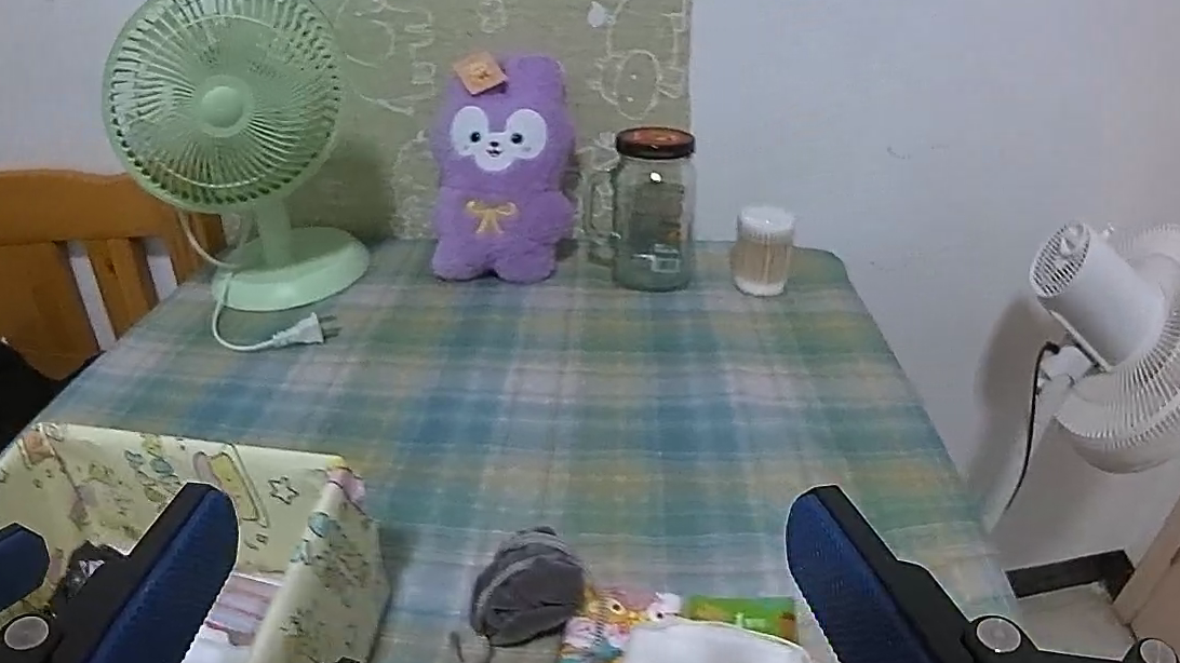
Prompt: Please report the distance between the lens and the purple plush toy at column 500, row 145. Measure in centimeters. Round it. Spell it out.
Response: sixty-one centimetres

Prompt: Verify: width of the purple plush toy at column 500, row 145 > 8.6 centimetres?
Response: yes

Prompt: How long would the purple plush toy at column 500, row 145 be if I held it up to a ruler? Measure in centimeters. Round it. Spell it out.
Response: twenty-two centimetres

